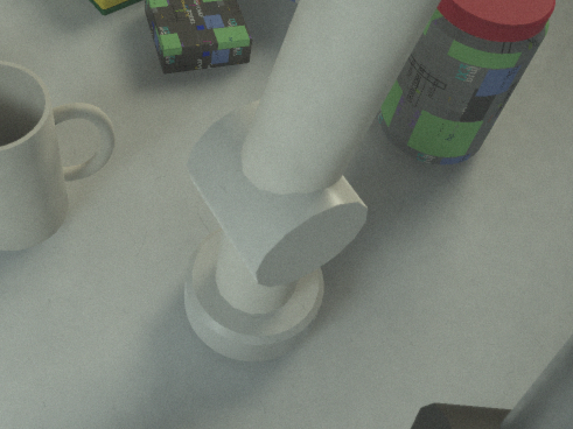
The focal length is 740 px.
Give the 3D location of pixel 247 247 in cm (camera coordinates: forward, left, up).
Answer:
(36.4, 1.9, -1.6)

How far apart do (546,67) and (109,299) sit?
1.445 ft

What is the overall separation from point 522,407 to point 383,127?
1.128 ft

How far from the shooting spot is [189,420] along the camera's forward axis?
1.476 feet

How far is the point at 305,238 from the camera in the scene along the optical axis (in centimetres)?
36.4

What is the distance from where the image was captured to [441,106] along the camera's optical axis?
1.736 feet

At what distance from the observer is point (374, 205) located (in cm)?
55.8

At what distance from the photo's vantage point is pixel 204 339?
47.0cm

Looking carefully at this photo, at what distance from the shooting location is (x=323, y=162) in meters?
0.337

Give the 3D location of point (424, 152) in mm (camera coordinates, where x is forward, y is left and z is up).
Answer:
(572, -106, 48)

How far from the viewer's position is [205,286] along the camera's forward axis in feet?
1.514

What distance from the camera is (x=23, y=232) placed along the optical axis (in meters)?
0.480
